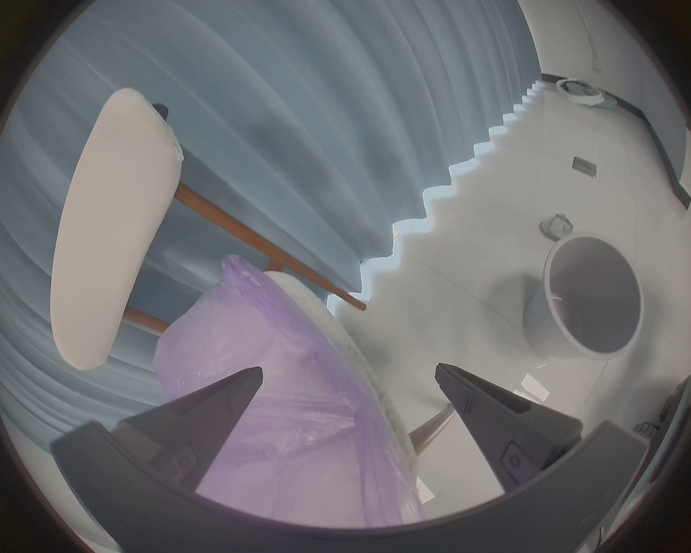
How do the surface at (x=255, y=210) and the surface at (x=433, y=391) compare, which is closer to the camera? It looks like the surface at (x=255, y=210) is nearer.
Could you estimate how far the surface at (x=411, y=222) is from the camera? Maybe 748 millimetres.
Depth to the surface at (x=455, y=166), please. 735 millimetres from the camera.
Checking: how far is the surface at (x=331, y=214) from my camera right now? About 561 millimetres.
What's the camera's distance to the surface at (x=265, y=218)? I'd estimate 401 millimetres.
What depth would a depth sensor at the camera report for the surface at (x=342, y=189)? 457 millimetres.
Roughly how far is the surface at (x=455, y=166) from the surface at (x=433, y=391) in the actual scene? Close to 946 millimetres.
